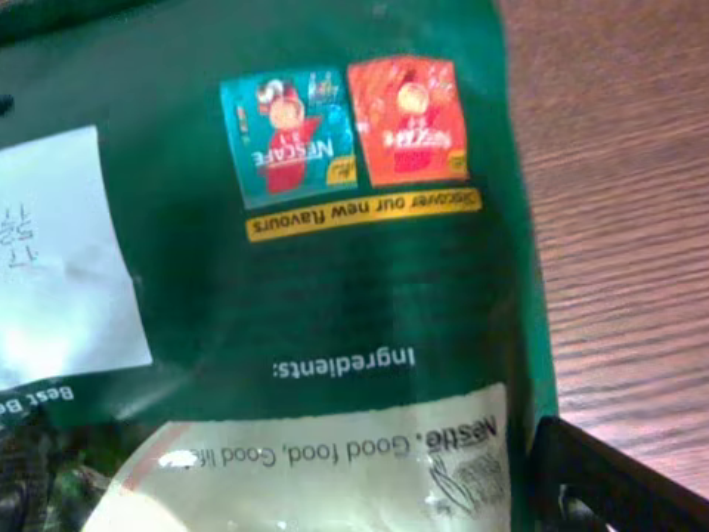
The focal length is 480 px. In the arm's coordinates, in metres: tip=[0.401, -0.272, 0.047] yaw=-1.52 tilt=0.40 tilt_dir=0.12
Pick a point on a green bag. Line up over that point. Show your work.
Green bag: pixel (271, 322)
Spot straight below the gripper: (292, 441)
Offset right in the image ≈ -0.003 m
Offset up in the image ≈ 0.025 m
Image right, in the arm's axes = (cos(yaw), sin(yaw)) = (cos(-1.52), sin(-1.52)) = (0.051, -0.999)
Image up, in the arm's axes = (-sin(yaw), cos(yaw)) = (0.999, 0.051)
Move = offset right × image right + offset up × image up = -0.003 × (0.051, -0.999) + 0.025 × (0.999, 0.051) = (0.025, 0.004) m
New position = tip + move = (0.401, -0.272) + (0.025, 0.004) = (0.426, -0.268) m
Length of the move = √(0.025² + 0.004²) = 0.025 m
Lined up before the move (within 0.02 m)? 0.025 ≥ 0.02, so no
